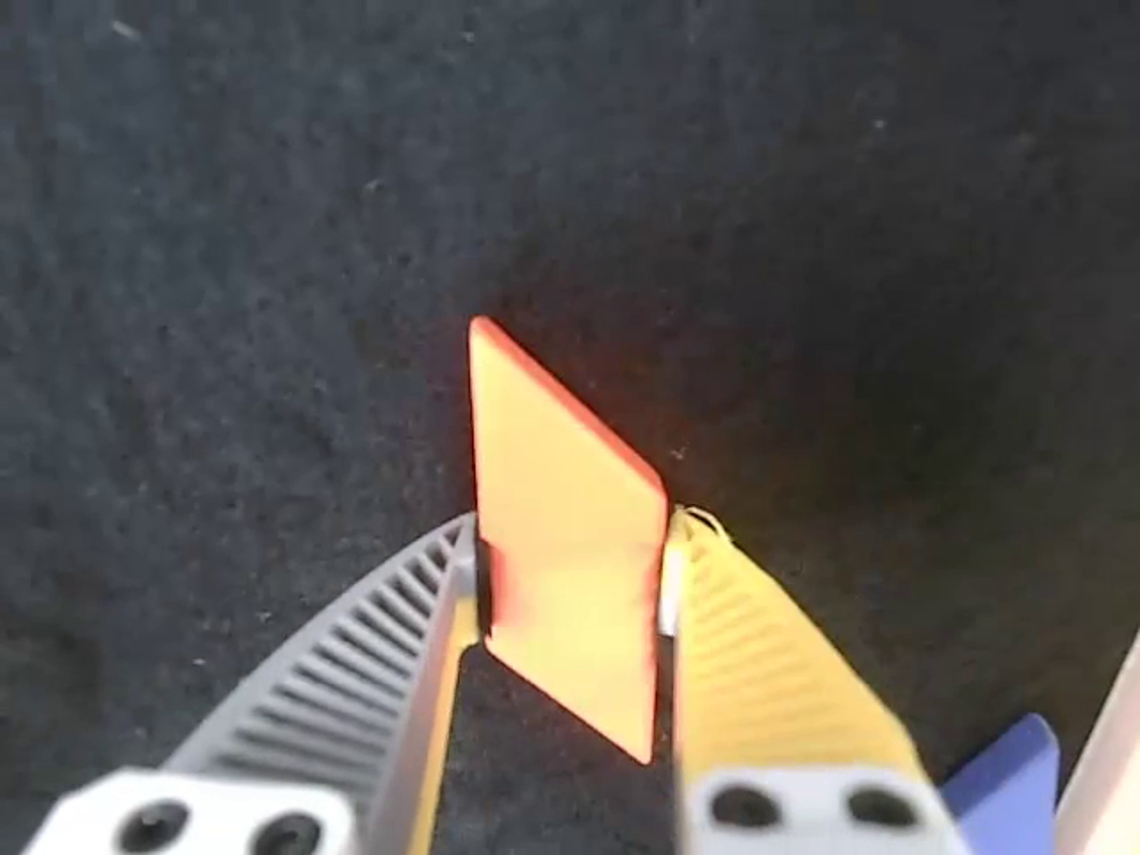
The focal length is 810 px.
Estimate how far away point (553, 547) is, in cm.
11.4
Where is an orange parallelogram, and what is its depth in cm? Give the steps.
Location: (556, 481)
Opposite edges: (487, 544), (666, 534)
Size in the image = √((666 - 487)² + (544 - 534)²) = 179 px
Actual size ≈ 2.5 cm
Distance = focal length · actual size / size in the image = 810 · 2.5 / 179 = 11.3 cm
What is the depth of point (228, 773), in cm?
7.8
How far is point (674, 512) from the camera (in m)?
0.119
